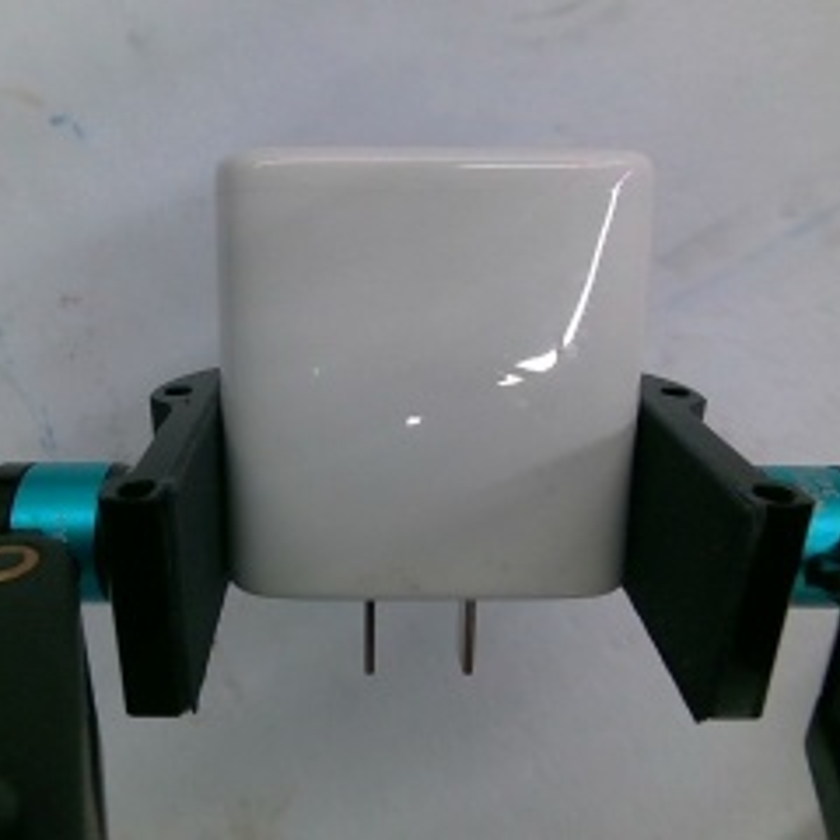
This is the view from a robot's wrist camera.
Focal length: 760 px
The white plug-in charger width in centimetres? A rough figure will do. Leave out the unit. 5
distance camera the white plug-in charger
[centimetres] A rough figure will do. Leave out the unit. 9
